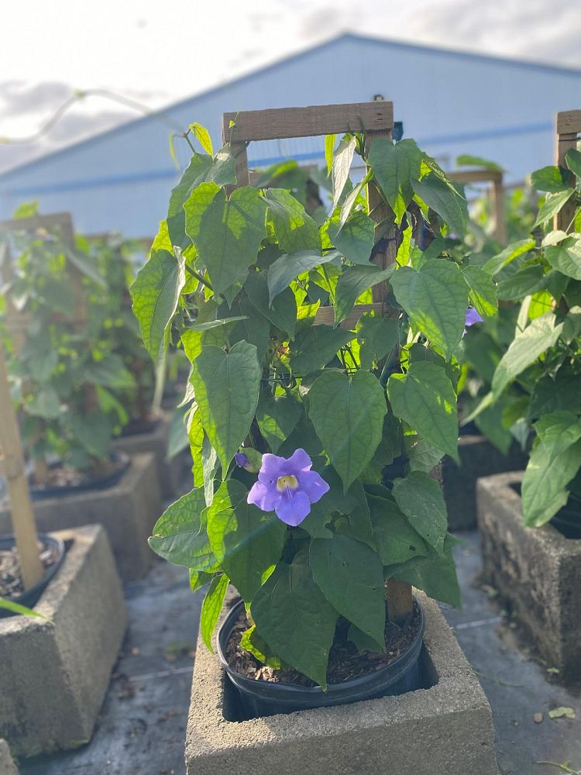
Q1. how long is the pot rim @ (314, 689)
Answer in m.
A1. 0.25m

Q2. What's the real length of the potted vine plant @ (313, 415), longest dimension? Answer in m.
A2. 0.69m

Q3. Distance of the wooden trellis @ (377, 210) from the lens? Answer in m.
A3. 1.28m

